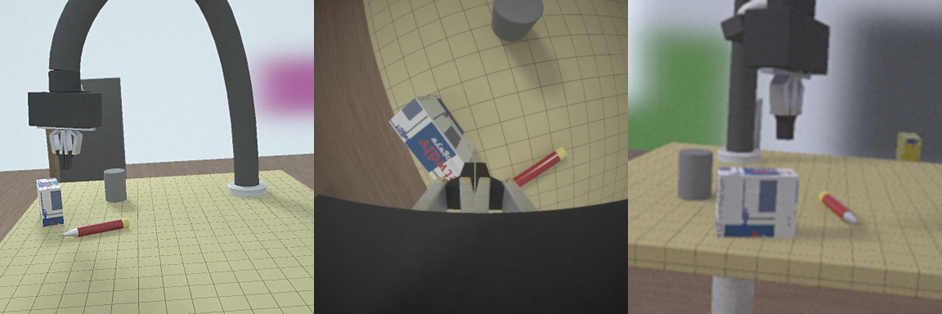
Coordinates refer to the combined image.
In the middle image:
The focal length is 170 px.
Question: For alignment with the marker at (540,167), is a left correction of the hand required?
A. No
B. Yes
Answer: A

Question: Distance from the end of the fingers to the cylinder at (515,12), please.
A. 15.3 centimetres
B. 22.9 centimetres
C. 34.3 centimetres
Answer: A

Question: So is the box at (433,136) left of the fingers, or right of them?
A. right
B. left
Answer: B

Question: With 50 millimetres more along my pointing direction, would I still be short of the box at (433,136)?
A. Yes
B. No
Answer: B

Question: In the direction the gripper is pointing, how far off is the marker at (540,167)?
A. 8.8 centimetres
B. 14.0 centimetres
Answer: A

